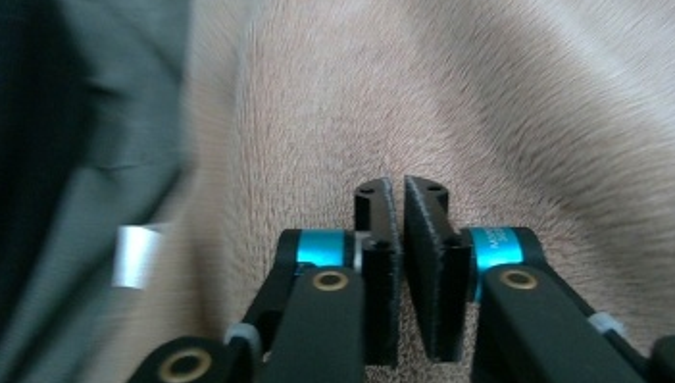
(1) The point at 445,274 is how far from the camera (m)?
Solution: approximately 0.079 m
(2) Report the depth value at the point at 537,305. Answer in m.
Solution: approximately 0.063 m
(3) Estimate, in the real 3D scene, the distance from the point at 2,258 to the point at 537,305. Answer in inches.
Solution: approximately 9.2 in
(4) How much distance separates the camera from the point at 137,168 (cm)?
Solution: approximately 23.8 cm
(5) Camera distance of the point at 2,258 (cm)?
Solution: approximately 20.1 cm
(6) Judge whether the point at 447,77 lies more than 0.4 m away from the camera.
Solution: no
